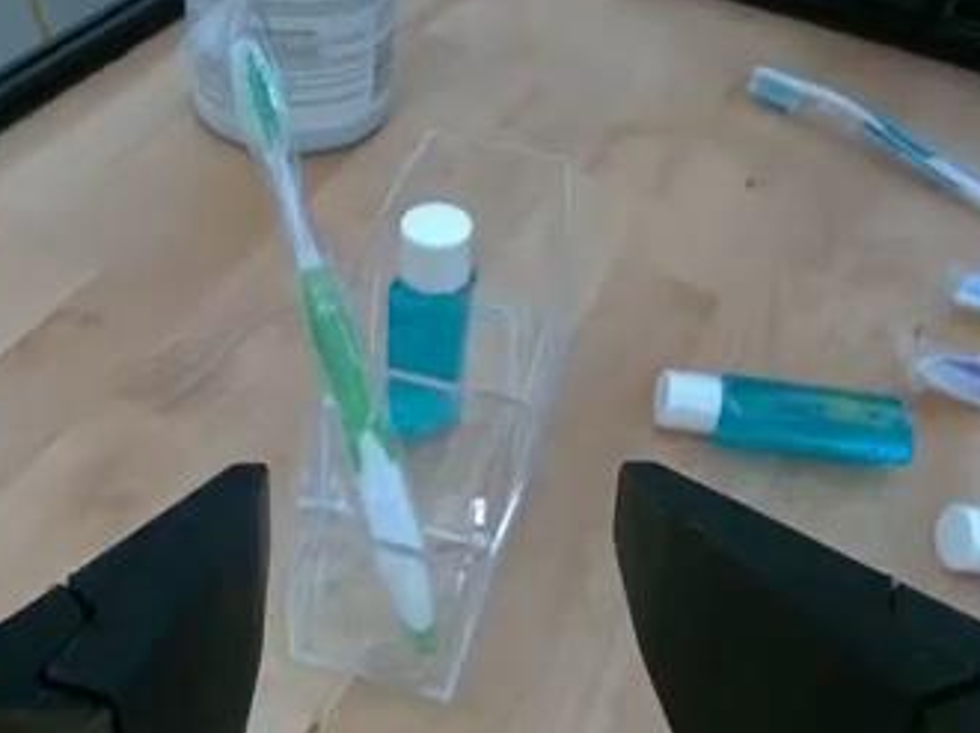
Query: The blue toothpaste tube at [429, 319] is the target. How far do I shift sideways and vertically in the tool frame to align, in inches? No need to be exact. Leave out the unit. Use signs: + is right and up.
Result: [1, -2]
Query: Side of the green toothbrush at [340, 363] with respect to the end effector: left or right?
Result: left
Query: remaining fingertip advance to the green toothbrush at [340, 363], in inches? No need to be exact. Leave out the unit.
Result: 6
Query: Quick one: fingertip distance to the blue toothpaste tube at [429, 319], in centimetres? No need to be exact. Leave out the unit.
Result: 21
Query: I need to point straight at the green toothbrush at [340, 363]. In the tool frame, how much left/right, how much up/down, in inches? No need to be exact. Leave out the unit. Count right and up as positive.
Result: [-1, -2]
